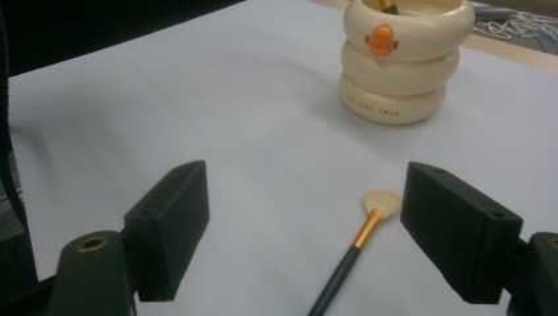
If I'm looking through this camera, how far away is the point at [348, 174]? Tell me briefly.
The camera sees the point at [348, 174] at a depth of 23.7 cm.

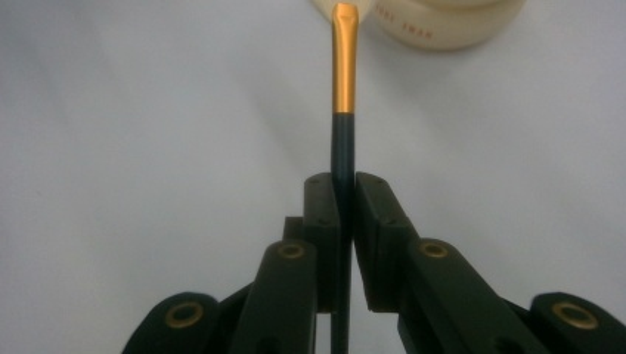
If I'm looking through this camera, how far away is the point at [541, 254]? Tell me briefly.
The camera sees the point at [541, 254] at a depth of 16.0 cm.

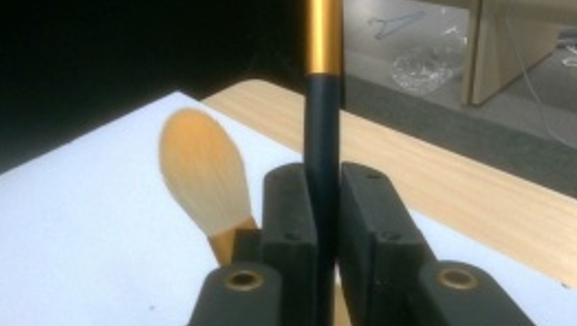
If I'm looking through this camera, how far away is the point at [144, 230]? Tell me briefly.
The camera sees the point at [144, 230] at a depth of 33.0 cm.

